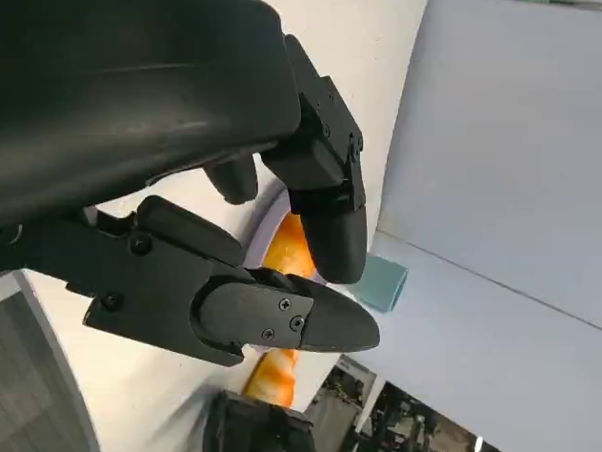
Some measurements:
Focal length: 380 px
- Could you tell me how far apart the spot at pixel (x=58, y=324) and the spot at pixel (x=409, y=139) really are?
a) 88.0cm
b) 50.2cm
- b
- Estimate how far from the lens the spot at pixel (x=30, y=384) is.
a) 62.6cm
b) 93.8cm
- b
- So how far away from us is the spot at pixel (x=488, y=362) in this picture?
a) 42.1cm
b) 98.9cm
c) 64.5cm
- c
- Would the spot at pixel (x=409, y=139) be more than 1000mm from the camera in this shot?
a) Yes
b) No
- b
